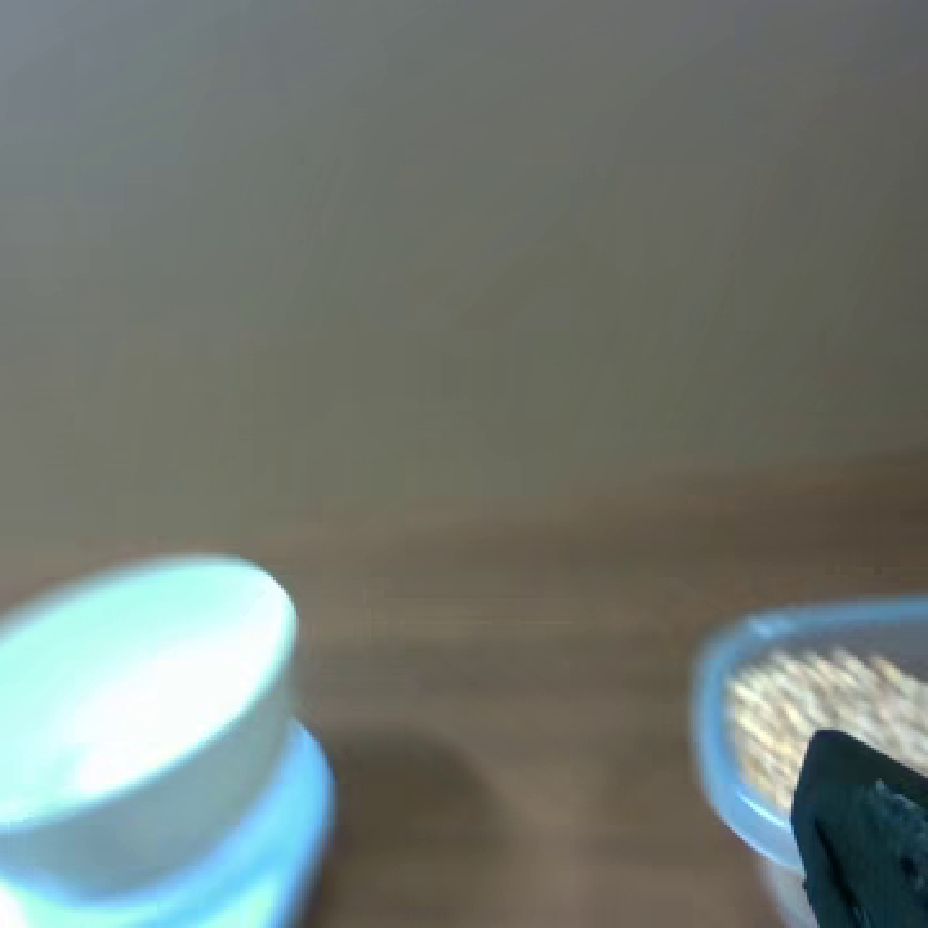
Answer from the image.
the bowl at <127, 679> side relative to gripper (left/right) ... Left
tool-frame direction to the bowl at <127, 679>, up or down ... Down
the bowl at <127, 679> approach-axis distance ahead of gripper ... 10.3in
